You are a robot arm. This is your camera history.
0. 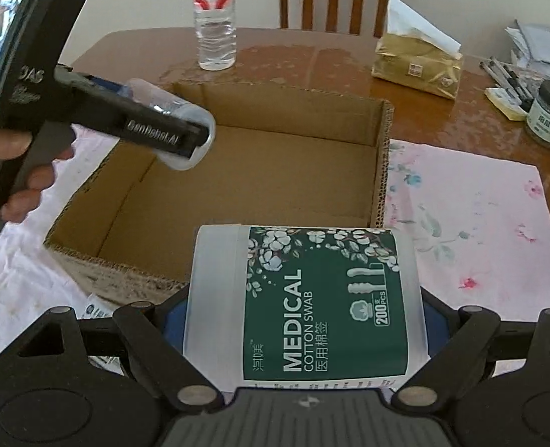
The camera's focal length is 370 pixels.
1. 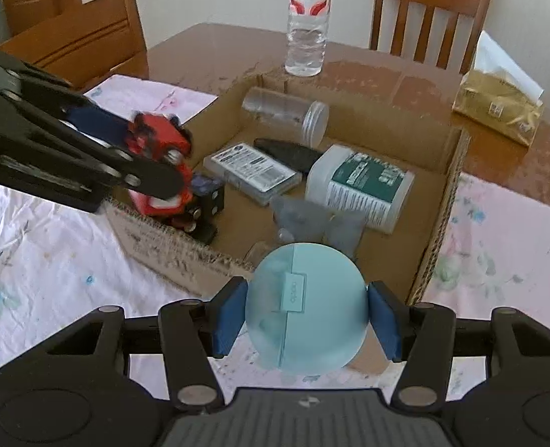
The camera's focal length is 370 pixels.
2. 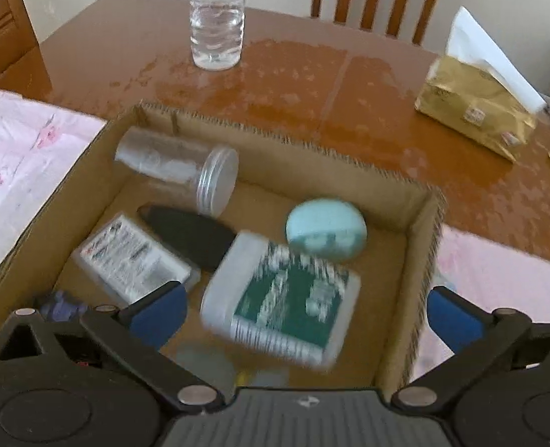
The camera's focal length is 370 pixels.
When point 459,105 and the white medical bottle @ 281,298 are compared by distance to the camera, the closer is the white medical bottle @ 281,298.
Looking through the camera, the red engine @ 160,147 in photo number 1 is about 19.6 cm away.
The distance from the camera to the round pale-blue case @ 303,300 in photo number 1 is 12.8 cm.
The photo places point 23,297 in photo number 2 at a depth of 21.6 cm.
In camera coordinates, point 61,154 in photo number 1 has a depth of 12.1 cm.
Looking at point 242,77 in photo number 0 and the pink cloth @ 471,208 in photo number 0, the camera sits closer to the pink cloth @ 471,208 in photo number 0.
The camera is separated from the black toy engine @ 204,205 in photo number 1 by 31.1 cm.
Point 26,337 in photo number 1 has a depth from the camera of 26.5 cm.
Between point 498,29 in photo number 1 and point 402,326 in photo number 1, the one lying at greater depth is point 498,29 in photo number 1.
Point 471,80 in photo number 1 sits 45.0 cm from the camera.
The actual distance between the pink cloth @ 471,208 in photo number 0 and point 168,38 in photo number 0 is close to 60.3 cm.
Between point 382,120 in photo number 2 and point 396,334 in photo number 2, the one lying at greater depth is point 382,120 in photo number 2.
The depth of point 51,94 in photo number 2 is 39.0 cm.
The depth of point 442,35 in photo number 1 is 101.0 cm.
